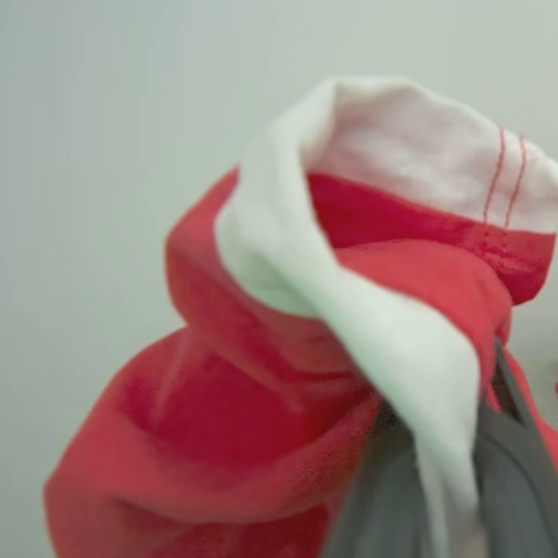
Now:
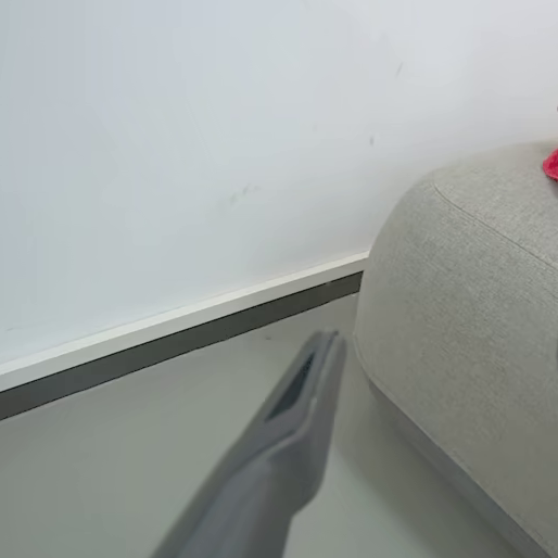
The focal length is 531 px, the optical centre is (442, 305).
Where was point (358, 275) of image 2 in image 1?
hidden
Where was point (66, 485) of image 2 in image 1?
out of view
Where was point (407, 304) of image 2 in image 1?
hidden
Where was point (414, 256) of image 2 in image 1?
hidden
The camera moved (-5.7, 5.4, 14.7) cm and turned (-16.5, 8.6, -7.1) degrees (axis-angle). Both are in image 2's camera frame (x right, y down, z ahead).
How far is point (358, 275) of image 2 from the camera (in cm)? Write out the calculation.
Same point in image 1: hidden, so can't triangulate
Depth by eye ≈ 83.0 cm
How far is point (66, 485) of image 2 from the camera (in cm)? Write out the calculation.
Same point in image 1: out of view, so can't triangulate
Depth by eye ≈ 51.0 cm
